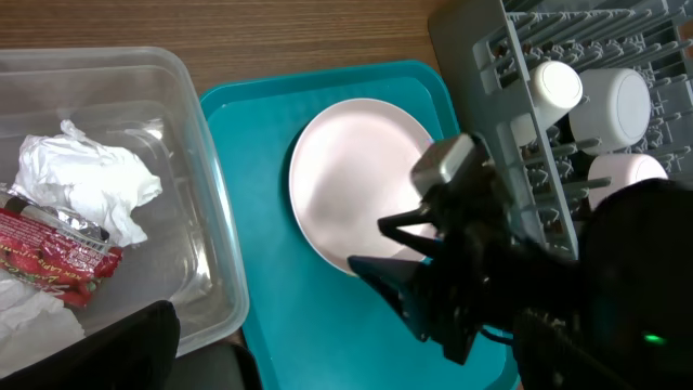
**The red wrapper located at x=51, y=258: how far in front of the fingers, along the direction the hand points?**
The red wrapper located at x=51, y=258 is 0.116m ahead.

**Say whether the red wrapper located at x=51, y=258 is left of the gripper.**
yes

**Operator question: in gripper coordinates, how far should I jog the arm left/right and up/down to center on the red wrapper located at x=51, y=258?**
It's 0.194m left and 0.065m down in the gripper's frame.

